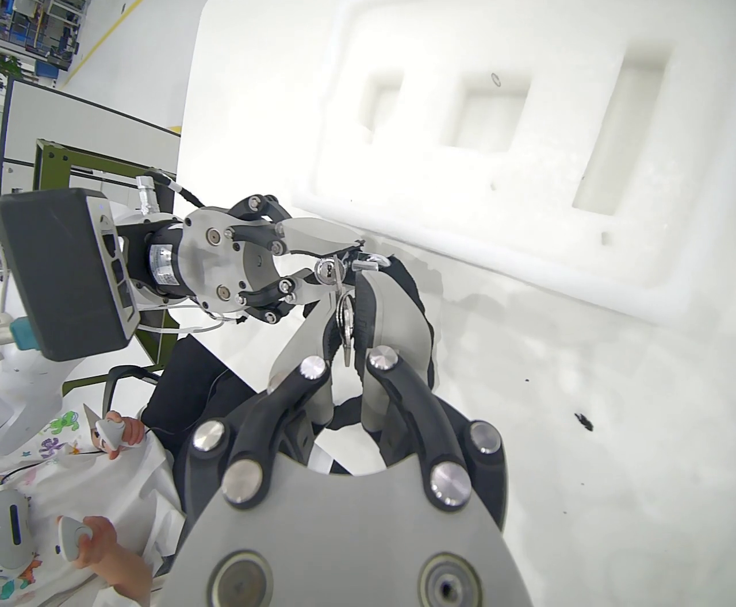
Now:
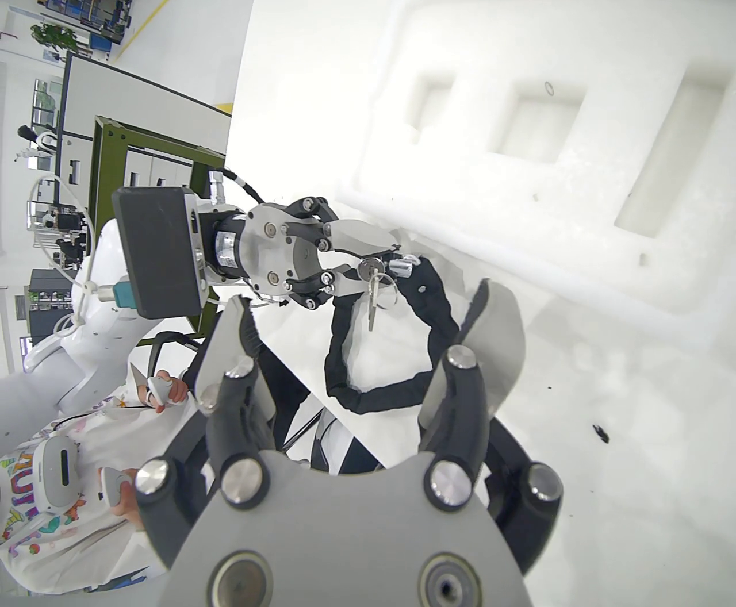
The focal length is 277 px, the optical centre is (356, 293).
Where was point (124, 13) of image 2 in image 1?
[72, 40]
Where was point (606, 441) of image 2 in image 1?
[590, 429]
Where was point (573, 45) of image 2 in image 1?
[515, 36]
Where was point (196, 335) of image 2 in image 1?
[155, 367]
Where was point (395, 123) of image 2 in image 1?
[348, 124]
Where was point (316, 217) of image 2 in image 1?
[266, 218]
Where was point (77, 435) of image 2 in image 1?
[27, 488]
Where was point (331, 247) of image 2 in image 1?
[286, 249]
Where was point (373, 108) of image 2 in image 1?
[325, 111]
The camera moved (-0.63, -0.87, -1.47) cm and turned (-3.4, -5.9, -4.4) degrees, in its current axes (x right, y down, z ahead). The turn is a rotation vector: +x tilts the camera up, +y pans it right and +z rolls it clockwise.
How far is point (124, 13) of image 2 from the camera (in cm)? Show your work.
Same point in image 1: (72, 40)
Lens distortion: too large to triangulate
Depth by eye ≈ 375.6 cm
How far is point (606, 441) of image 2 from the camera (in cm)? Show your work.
Same point in image 1: (590, 429)
Lens distortion: too large to triangulate
Depth by eye ≈ 18.8 cm
